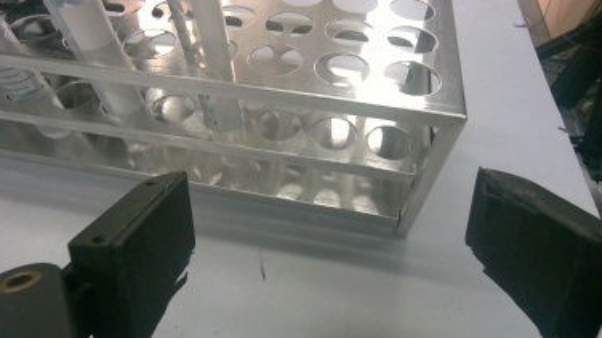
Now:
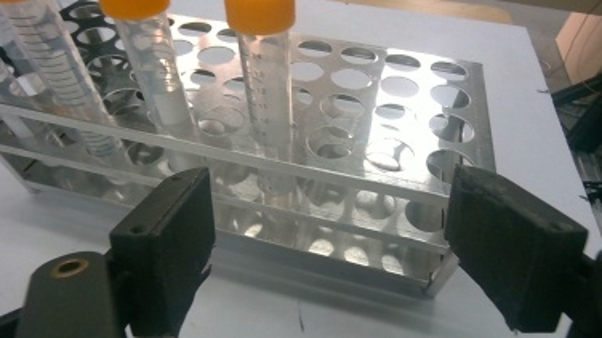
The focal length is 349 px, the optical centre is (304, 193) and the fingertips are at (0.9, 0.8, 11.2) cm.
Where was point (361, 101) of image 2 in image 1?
[310, 18]
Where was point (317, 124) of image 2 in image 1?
[261, 42]
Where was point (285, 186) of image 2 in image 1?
[233, 115]
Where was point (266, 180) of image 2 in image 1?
[210, 113]
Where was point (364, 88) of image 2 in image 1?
[314, 5]
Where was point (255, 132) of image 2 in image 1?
[189, 51]
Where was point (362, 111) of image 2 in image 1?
[312, 27]
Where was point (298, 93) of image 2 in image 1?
[237, 13]
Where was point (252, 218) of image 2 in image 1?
[215, 165]
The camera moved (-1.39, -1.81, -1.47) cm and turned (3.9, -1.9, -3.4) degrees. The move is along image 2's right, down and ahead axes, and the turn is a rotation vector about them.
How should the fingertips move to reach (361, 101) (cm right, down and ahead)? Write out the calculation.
Match in image 1: (310, 18)
Lens distortion: small
Without the rotation = (310, 18) rotated by (-3.9, 1.9, 3.4) degrees = (331, 48)
Disparity in y = 48 − 101 = -53 px
Pixels from centre = 48 − 193 = -145 px
Depth = (focal length × move down − pixels from centre × move ahead) / disparity = (349 × (-1.81) − (-145) × (-1.47)) / (-53) = (-631.69 − 213.15) / (-53) = -844.84 / (-53) = 15.9 cm
Right of the camera = (x − centre x) × depth / focal length = (361 − 304) × 15.9 / 349 = 2.6 cm
Down from the camera = (y − centre y) × depth / focal length = (101 − 193) × 15.9 / 349 = -4.2 cm
From the fingertips = (right, down, depth) − fingertips = (2.6, -4.2, 15.9) − (0.9, 0.8, 11.2) = (1.7, -5.0, 4.7) cm
Would closing now pinch that exact spot? no
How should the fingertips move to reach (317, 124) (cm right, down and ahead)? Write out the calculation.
Match in image 1: (261, 42)
Lens distortion: small
Without the rotation = (261, 42) rotated by (-3.9, 1.9, 3.4) degrees = (282, 68)
Disparity in y = 68 − 124 = -56 px
Pixels from centre = 68 − 193 = -125 px
Depth = (focal length × move down − pixels from centre × move ahead) / disparity = (349 × (-1.81) − (-125) × (-1.47)) / (-56) = (-631.69 − 183.75) / (-56) = -815.44 / (-56) = 14.6 cm
Right of the camera = (x − centre x) × depth / focal length = (317 − 304) × 14.6 / 349 = 0.5 cm
Down from the camera = (y − centre y) × depth / focal length = (124 − 193) × 14.6 / 349 = -2.9 cm
From the fingertips = (right, down, depth) − fingertips = (0.5, -2.9, 14.6) − (0.9, 0.8, 11.2) = (-0.4, -3.7, 3.4) cm
Would closing now pinch that exact spot? no
